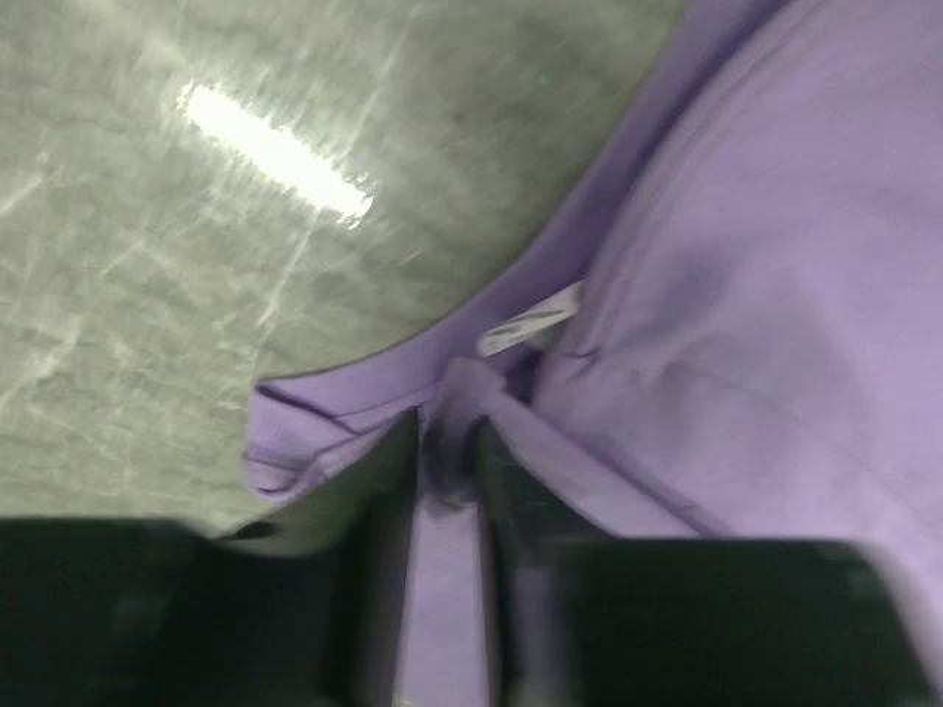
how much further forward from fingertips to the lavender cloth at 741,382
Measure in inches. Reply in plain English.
Along the gripper's pointing direction, the lavender cloth at 741,382 lies ahead of the fingertips by 0.7 inches.
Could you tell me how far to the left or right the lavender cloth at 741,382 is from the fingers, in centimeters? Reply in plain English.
In the left-right direction, the lavender cloth at 741,382 is displaced from the claw by 8.3 centimeters to the right.
